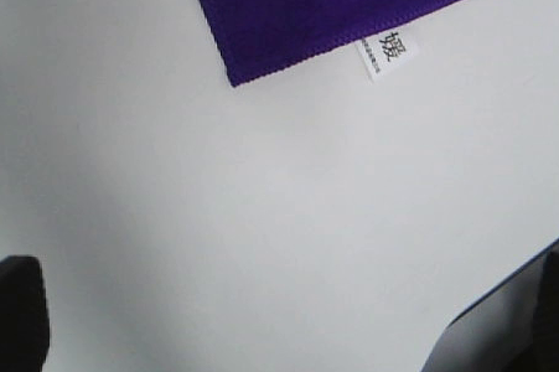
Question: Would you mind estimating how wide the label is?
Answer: roughly 1.6 cm

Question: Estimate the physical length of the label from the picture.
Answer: I'd say 2.4 cm.

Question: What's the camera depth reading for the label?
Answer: 26.1 cm.

